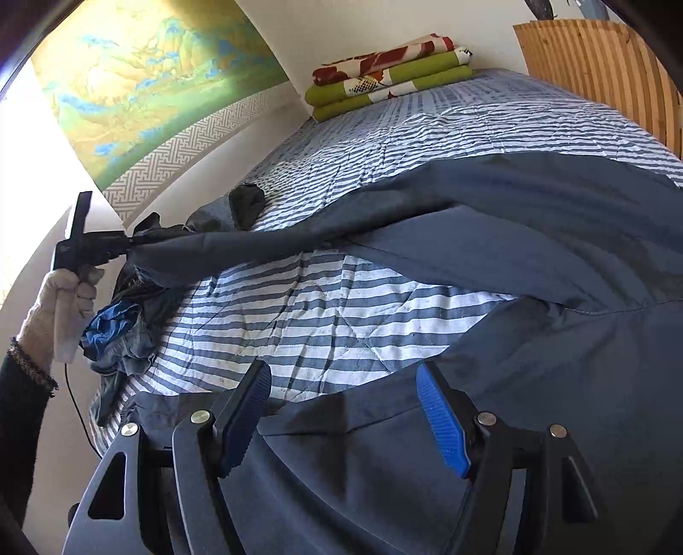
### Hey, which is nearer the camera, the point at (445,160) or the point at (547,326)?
point at (547,326)

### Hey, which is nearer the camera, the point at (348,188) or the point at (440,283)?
point at (440,283)

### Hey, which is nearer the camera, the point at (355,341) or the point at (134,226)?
point at (355,341)

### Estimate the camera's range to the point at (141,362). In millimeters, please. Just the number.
341

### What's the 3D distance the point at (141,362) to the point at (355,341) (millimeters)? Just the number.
388

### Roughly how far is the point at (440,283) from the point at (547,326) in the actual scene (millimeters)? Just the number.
87

